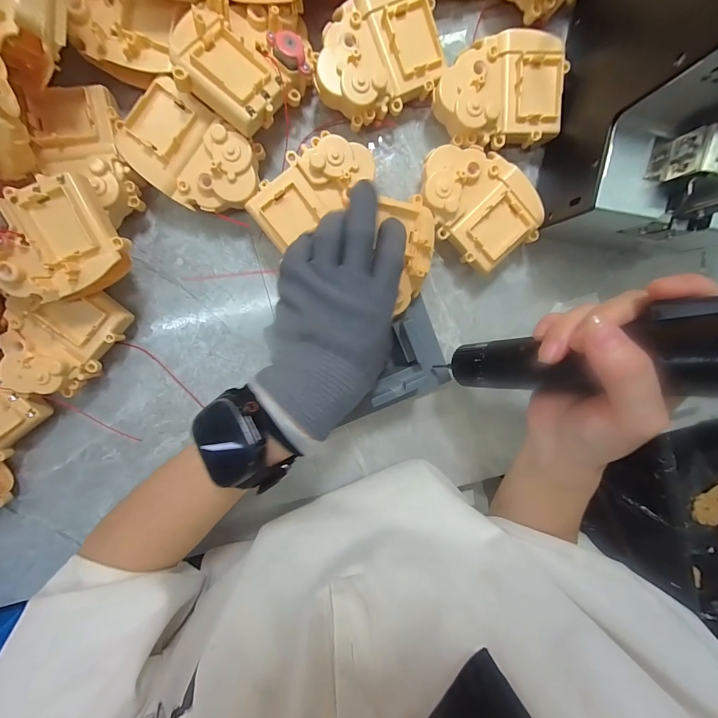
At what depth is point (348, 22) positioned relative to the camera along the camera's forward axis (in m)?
0.24

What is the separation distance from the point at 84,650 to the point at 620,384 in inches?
12.55

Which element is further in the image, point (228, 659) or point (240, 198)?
point (240, 198)

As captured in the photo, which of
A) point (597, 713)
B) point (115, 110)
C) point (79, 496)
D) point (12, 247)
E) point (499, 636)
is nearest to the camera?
point (597, 713)

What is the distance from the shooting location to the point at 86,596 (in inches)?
8.39

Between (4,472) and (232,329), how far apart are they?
0.761 feet

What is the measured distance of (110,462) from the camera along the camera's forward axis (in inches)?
12.07

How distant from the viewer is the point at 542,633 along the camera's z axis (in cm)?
18.5

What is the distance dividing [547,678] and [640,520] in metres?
0.46

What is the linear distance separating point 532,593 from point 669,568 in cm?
45.0

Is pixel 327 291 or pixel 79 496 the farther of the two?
pixel 79 496

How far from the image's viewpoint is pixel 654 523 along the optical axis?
473mm

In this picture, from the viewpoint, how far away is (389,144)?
11.20 inches

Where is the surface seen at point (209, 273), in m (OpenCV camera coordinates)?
(-0.128, -0.073, 0.288)

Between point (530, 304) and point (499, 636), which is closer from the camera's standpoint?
point (499, 636)

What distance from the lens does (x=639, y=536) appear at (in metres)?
0.49

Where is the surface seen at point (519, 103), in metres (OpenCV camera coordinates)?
(0.121, -0.193, 0.253)

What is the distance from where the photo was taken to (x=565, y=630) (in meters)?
0.18

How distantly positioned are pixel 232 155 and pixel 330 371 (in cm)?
17.5

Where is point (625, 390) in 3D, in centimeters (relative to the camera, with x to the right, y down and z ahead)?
(12.3, 1.4, 15.5)

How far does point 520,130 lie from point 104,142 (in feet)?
1.02

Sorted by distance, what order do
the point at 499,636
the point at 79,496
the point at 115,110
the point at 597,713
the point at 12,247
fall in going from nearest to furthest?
1. the point at 597,713
2. the point at 499,636
3. the point at 12,247
4. the point at 115,110
5. the point at 79,496

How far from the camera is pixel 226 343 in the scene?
11.72 inches
